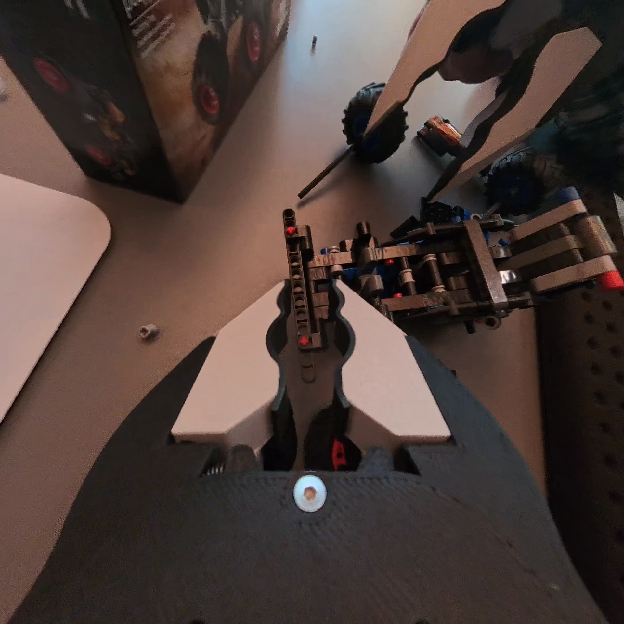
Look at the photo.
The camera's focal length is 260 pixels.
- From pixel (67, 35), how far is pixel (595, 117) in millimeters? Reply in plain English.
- Pixel (67, 35) and pixel (595, 117) sit about 401 mm from each other.
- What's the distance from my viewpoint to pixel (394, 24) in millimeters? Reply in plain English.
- The distance between the camera and pixel (394, 24) comes out to 343 mm.
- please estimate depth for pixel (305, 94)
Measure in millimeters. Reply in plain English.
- From the viewpoint of this photo, pixel (305, 94) is 265 mm away.
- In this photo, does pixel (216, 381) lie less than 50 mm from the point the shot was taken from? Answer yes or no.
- No
